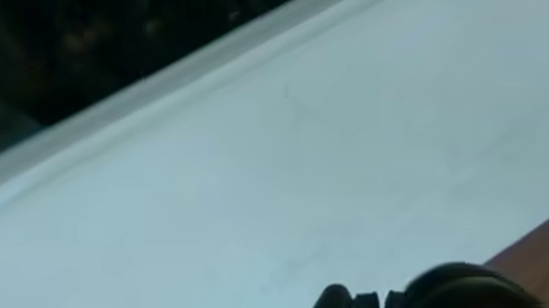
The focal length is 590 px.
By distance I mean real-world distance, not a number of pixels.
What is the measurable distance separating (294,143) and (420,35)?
0.524 feet

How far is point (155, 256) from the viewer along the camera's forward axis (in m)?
0.581

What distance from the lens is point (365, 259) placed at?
646mm

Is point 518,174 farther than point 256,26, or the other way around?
point 518,174

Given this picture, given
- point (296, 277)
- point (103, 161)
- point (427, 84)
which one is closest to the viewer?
point (103, 161)

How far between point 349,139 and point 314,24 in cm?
12.1

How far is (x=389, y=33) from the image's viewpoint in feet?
1.795

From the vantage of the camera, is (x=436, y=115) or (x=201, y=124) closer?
(x=201, y=124)

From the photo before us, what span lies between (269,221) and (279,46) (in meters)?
0.175

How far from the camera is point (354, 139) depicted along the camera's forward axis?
583mm

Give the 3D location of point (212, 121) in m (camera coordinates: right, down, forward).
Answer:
(-0.052, -0.030, 0.542)

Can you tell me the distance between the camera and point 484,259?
0.693m

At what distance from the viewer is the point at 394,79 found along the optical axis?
56.8cm

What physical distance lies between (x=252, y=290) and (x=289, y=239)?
64mm

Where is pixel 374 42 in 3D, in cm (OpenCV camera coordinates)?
(9.5, -10.5, 54.8)

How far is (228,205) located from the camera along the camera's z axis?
578 millimetres

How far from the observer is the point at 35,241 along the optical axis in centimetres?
54.8
